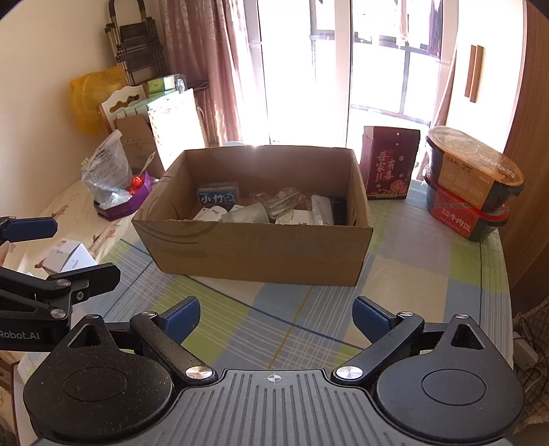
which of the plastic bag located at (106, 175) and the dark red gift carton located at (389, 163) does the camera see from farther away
the plastic bag

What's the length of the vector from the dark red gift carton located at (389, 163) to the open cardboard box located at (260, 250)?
31.8 centimetres

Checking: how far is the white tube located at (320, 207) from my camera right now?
46.1 centimetres

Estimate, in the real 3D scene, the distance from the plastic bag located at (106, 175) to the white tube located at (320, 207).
107.2 centimetres

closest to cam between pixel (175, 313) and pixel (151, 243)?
pixel (175, 313)

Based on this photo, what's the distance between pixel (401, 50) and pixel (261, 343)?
283.3 centimetres

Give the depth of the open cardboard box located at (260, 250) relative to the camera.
34.7 centimetres

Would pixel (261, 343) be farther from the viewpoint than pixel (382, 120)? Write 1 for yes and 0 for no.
0

